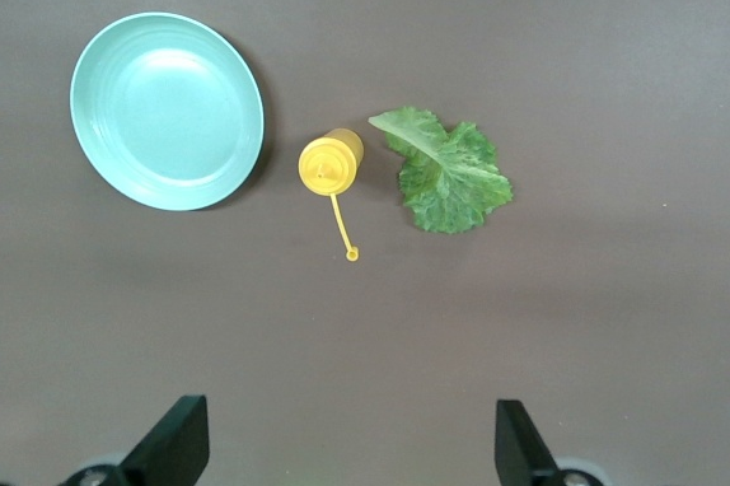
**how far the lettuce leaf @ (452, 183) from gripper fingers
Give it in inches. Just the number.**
15.4

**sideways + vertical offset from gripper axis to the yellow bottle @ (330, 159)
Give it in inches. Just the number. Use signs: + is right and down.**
[-1.3, -3.5]

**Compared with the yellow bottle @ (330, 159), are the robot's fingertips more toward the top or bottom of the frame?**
bottom

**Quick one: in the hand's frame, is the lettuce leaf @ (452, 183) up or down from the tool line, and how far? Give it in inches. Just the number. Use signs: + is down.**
-2.7

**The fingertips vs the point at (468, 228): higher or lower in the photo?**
lower

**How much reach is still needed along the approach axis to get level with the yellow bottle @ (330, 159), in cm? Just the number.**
23.8

